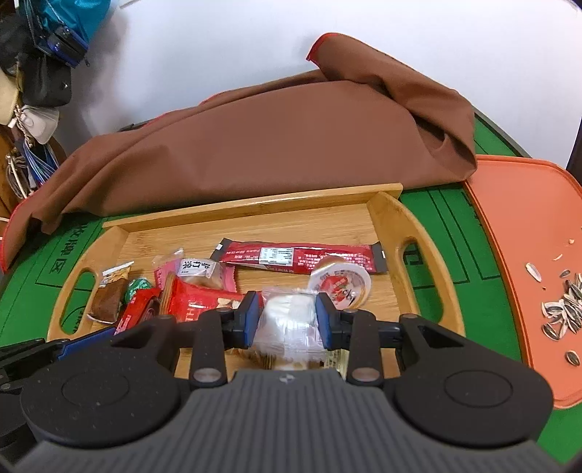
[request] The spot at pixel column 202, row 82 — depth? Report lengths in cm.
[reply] 71.4 centimeters
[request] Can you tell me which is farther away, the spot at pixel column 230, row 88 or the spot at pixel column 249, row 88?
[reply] The spot at pixel column 230, row 88
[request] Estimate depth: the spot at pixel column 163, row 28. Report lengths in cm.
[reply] 57.6 centimeters
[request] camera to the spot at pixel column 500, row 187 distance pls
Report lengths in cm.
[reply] 28.2 centimeters
